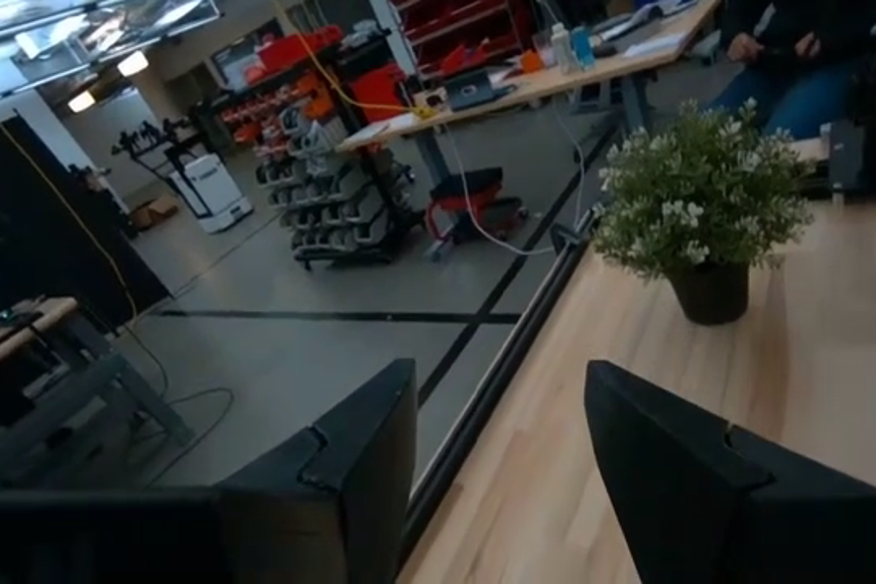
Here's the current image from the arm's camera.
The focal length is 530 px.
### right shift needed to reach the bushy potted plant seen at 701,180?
Yes

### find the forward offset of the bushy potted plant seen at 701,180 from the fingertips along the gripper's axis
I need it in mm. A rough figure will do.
Approximately 369 mm

